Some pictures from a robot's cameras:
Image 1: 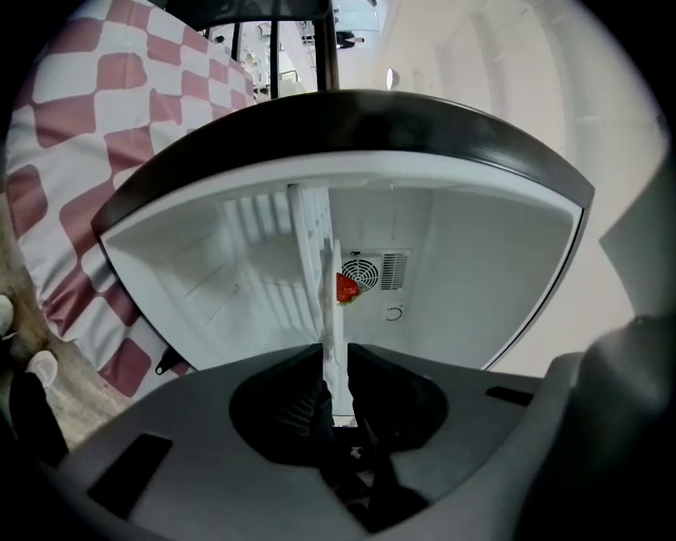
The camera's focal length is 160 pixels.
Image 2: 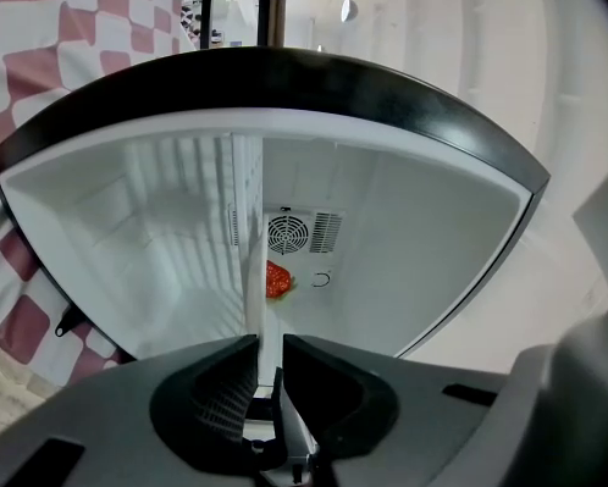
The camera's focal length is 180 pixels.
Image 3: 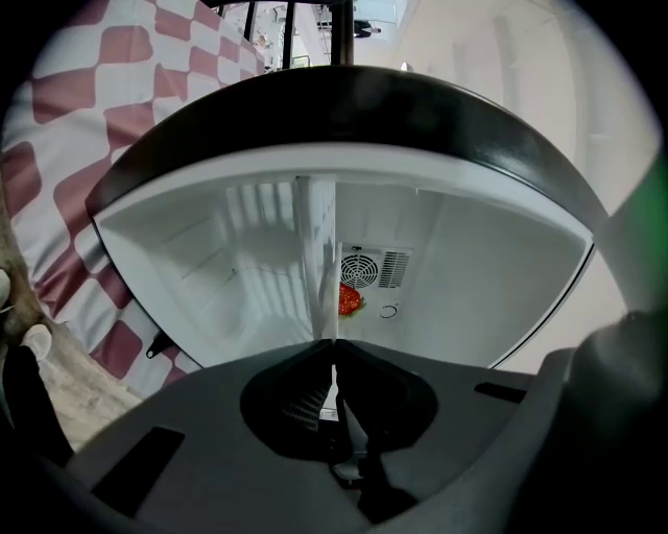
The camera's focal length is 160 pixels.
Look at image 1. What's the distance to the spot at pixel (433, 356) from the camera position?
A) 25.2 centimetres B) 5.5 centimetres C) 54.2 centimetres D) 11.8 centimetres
A
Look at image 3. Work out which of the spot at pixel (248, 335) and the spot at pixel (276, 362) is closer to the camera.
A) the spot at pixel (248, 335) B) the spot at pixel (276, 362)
B
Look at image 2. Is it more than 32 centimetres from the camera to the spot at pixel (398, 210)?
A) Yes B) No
B
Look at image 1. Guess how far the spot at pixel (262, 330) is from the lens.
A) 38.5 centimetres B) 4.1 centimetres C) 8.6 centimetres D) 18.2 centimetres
A
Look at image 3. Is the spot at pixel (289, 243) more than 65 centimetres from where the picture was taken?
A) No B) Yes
A
